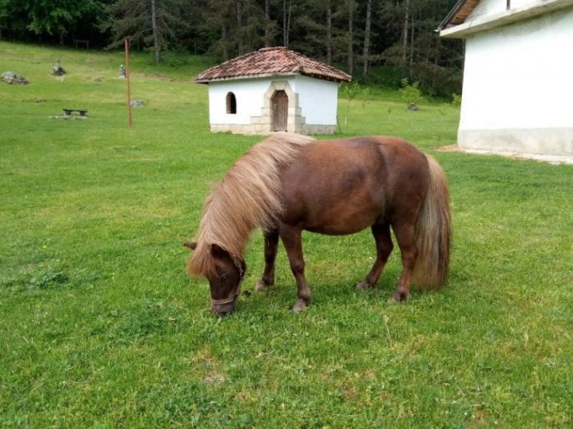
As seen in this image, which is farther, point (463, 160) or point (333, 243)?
point (463, 160)

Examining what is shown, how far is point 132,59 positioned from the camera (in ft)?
155

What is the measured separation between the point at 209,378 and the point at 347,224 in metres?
1.79

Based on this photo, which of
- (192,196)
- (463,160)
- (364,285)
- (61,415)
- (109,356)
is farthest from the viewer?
(463,160)

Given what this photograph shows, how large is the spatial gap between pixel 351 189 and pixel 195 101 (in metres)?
29.2

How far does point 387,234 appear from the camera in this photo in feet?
15.2

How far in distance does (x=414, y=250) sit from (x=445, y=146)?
1265 centimetres

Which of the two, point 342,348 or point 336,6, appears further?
point 336,6

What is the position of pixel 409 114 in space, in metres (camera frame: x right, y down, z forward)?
(7.99, -6.47, 29.92)

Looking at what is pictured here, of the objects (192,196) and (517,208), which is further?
(192,196)

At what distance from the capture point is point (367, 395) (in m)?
2.85

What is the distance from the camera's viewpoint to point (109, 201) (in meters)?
8.81

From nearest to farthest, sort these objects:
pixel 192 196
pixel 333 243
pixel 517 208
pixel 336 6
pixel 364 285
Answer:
pixel 364 285 < pixel 333 243 < pixel 517 208 < pixel 192 196 < pixel 336 6

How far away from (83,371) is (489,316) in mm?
3246

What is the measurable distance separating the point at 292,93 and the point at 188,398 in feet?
58.0

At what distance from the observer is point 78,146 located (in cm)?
1518

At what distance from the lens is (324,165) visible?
4.06 m

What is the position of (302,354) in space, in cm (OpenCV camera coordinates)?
(12, 103, 335)

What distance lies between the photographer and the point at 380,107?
33.1 m

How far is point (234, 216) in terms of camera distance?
3845 mm

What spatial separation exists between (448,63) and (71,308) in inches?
1972

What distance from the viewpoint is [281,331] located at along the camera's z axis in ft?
12.2

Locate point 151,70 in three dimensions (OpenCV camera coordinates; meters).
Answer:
(-12.66, -13.51, 43.36)
